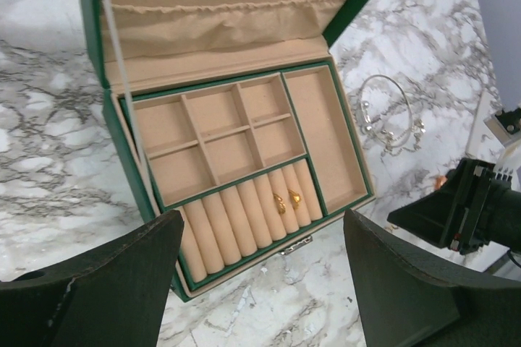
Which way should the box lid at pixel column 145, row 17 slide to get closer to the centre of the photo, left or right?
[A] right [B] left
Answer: A
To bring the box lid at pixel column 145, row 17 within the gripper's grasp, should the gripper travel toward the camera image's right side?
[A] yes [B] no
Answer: B
